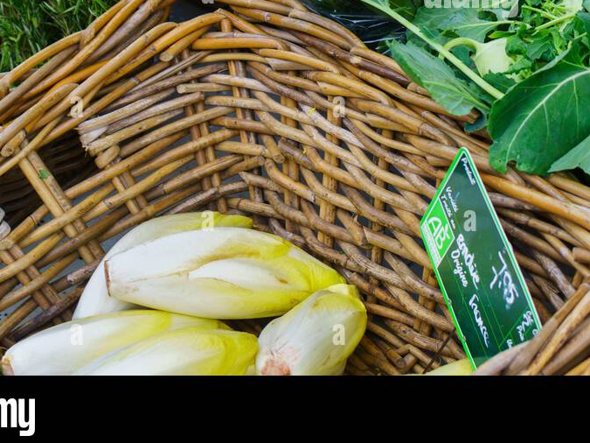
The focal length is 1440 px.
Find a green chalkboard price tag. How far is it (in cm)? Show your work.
Position in the image: (477, 264)
Opposite edges: (452, 162), (500, 351)
Apparent size = sqrt((500 - 452)^2 + (351 - 162)^2) = 195 px
True size ≈ 11.1 cm
Depth = focal length * true size / apparent size = 1440 * 11.1 / 195 = 82.0 cm
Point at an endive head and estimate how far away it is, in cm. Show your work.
Position in the image: (218, 275)
Opposite edges: (107, 272), (343, 279)
Apparent size = sqrt((343 - 107)^2 + (279 - 272)^2) = 236 px
True size ≈ 14.8 cm
Depth = focal length * true size / apparent size = 1440 * 14.8 / 236 = 90.3 cm
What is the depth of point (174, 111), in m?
1.004
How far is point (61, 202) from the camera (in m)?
0.958
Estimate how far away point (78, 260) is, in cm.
98.3
